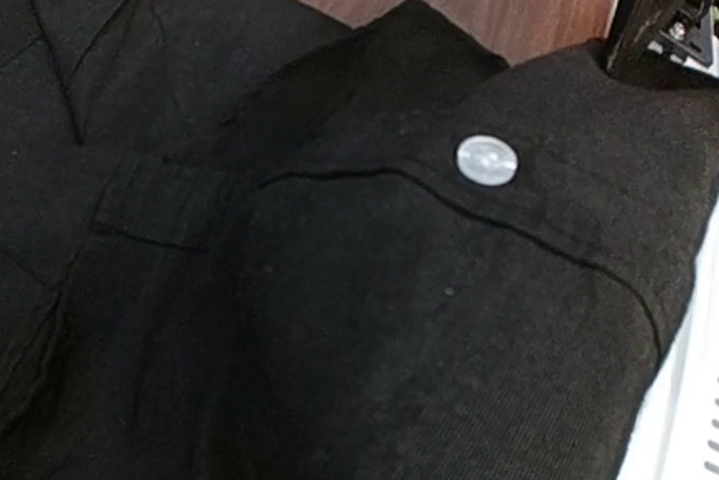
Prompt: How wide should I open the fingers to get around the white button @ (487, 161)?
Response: 1.4 cm.

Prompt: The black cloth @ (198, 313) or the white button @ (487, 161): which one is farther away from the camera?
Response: The black cloth.

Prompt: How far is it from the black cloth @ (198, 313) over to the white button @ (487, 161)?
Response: 10.3 cm.

